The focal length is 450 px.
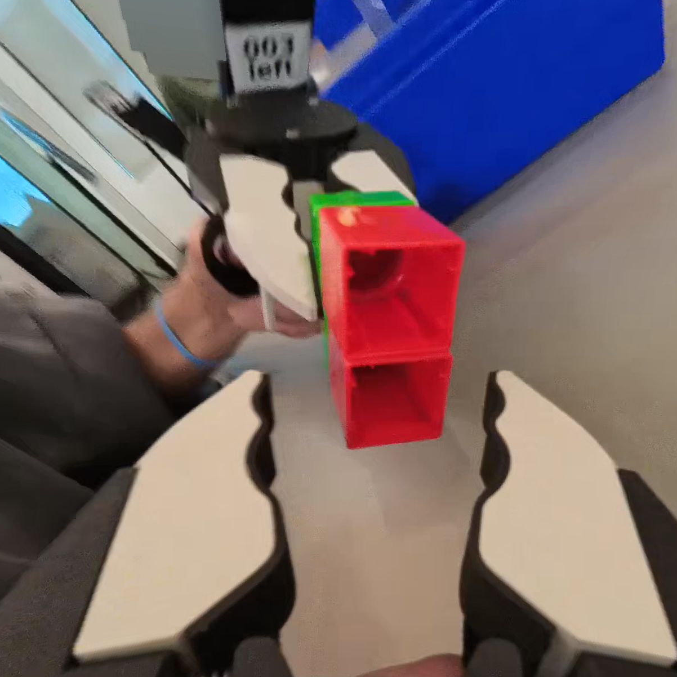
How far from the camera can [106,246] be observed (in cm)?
435.1

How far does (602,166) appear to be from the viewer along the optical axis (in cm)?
30.1

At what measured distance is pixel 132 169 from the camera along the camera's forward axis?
491.7 cm

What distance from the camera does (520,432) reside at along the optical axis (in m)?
0.094

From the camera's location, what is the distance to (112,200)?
4865 millimetres

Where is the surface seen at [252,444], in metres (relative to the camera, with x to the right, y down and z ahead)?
(-0.018, 0.023, 0.095)

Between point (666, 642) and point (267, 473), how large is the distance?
0.081 meters

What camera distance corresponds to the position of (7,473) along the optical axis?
0.318 meters

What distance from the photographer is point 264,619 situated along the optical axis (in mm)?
67

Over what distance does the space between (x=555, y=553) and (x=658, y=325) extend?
172mm

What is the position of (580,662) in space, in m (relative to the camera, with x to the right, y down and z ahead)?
(0.032, 0.043, 0.051)

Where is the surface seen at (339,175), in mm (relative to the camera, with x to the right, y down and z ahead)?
(2, -68, 213)

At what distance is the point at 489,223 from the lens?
34.0cm

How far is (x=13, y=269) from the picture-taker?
25.03 inches
